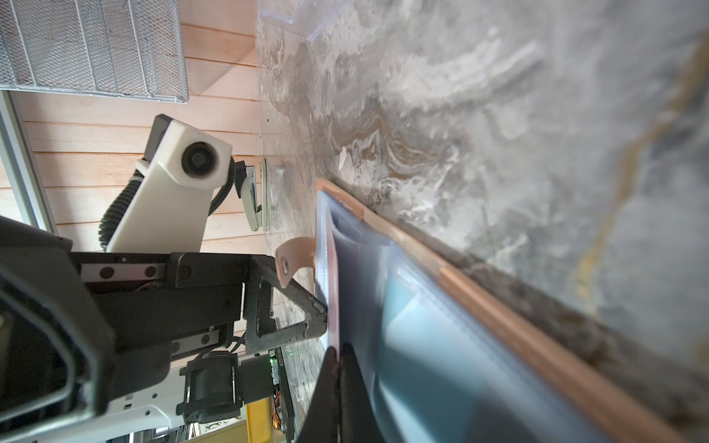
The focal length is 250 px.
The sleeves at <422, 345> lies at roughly 68 millimeters from the camera.
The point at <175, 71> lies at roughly 461 millimeters from the camera.
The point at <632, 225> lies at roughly 34 millimeters from the camera.
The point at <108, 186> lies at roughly 536 millimeters from the camera.
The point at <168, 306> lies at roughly 148 millimeters from the camera.
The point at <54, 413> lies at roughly 70 millimeters from the camera.
